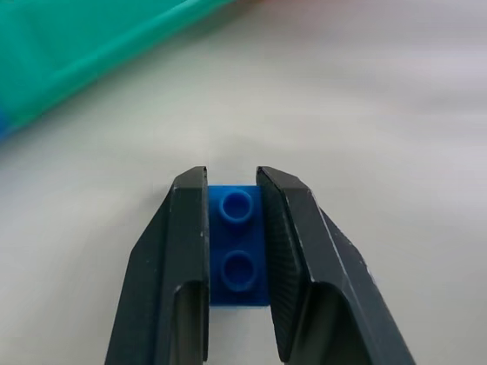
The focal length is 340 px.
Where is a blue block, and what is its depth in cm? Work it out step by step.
Location: (236, 242)
Endpoints: (237, 185), (240, 306)
Apparent size = √((240 − 237)² + (306 − 185)²) = 121 px
Real size ≈ 2.9 cm
Distance from the camera = focal length × real size / apparent size = 340 × 2.9 / 121 = 8.1 cm
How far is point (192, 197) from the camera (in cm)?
7.6
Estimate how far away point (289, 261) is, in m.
0.065
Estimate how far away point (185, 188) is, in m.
0.080
